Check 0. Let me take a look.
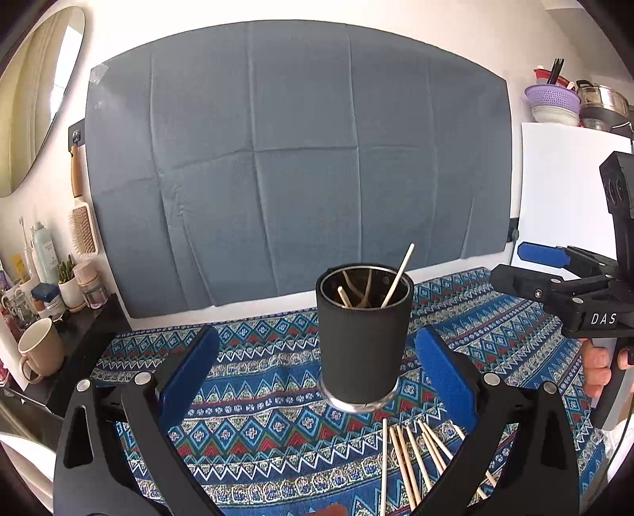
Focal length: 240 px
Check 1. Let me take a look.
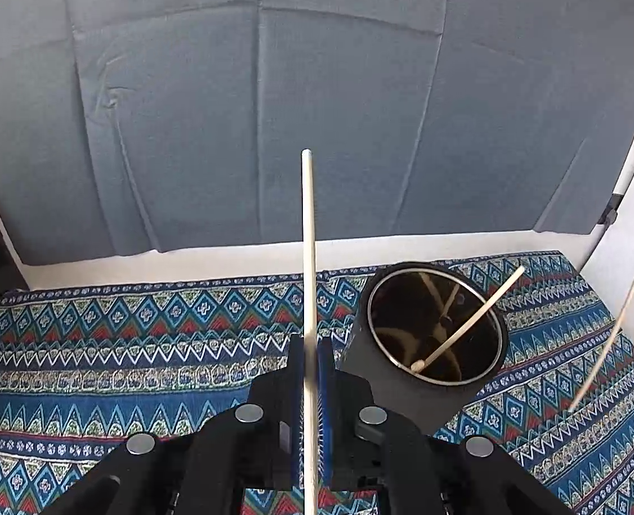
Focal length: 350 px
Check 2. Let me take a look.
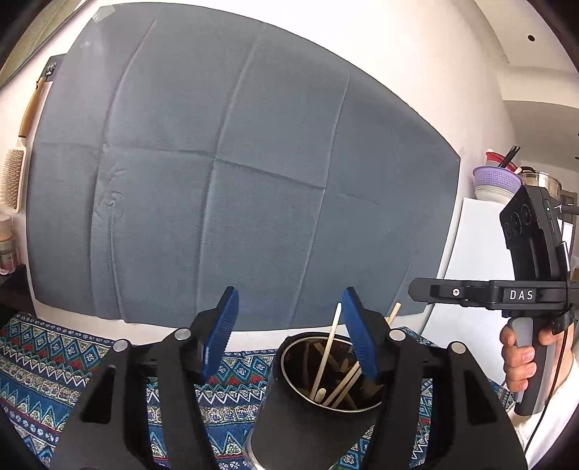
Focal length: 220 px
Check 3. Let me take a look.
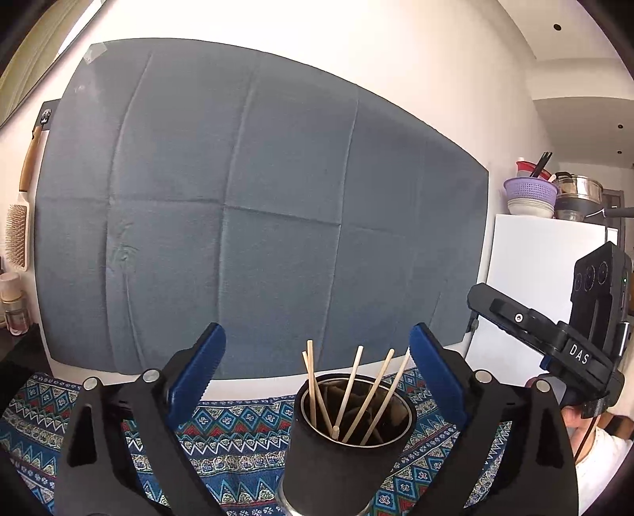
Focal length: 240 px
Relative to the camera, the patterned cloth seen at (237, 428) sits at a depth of 281 mm.
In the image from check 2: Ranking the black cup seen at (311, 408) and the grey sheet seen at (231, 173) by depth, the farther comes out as the grey sheet.
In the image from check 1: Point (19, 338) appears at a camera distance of 306 mm.
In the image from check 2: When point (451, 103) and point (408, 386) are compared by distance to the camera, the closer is point (408, 386).
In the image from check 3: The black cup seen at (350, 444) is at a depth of 131 mm.
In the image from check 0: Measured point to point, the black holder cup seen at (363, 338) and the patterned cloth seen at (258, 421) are 182 mm apart.
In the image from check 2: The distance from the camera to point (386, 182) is 474 mm.
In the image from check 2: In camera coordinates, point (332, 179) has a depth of 411 mm.
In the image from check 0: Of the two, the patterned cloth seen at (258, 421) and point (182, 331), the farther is point (182, 331).
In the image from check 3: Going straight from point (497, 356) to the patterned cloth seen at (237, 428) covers 847 mm.
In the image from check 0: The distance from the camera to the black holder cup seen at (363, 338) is 224 mm.
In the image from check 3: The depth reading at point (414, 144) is 494 mm.
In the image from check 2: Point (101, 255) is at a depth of 271 mm.
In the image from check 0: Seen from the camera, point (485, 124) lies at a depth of 502 mm.
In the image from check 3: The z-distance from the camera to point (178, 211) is 318 mm.
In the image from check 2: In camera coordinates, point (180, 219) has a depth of 316 mm.
